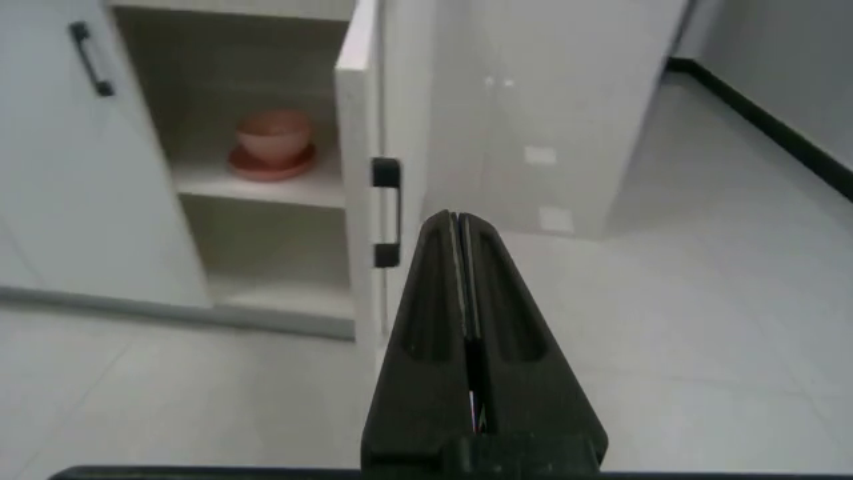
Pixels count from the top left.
<question>Taking the camera as the origin, where is the handle? Express it as x, y, z in m along x right, y down, z forward.</question>
<answer>(-0.484, -0.305, 0.603)</answer>
